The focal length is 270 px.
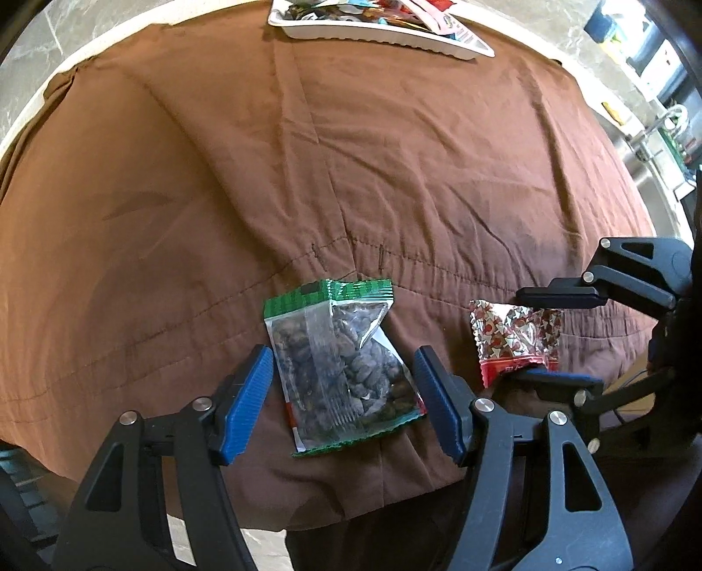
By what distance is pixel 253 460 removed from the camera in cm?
11.8

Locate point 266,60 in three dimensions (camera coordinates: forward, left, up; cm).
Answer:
(19.6, 8.0, 22.6)

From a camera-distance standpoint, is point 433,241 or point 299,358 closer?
point 299,358

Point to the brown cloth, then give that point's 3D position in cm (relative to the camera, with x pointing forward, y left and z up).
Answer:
[306,175], at (16.5, 2.5, 7.0)

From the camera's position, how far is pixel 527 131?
0.214 meters

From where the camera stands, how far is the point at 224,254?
0.146 m

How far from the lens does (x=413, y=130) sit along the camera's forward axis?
18.7 centimetres

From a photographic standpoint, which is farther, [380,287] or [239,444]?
[380,287]

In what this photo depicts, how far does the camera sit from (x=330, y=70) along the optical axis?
0.199 meters

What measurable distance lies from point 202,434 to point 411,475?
0.123 metres

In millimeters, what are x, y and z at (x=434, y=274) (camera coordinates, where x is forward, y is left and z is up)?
(158, -53, 6)

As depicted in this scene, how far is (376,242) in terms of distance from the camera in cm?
15.8

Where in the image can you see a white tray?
(395,37)

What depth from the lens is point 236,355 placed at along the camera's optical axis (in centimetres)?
13.2

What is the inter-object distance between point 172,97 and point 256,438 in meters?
0.292

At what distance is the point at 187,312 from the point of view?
0.134 metres

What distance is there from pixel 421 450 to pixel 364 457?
3.4 centimetres

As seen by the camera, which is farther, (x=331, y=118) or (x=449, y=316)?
(x=331, y=118)

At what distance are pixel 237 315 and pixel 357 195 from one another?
10.2 cm
